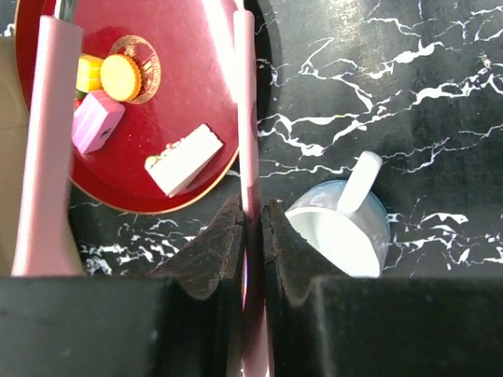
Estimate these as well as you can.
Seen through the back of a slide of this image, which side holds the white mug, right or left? Left
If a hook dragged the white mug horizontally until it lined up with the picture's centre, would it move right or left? Left
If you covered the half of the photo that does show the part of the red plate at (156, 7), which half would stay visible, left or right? Right
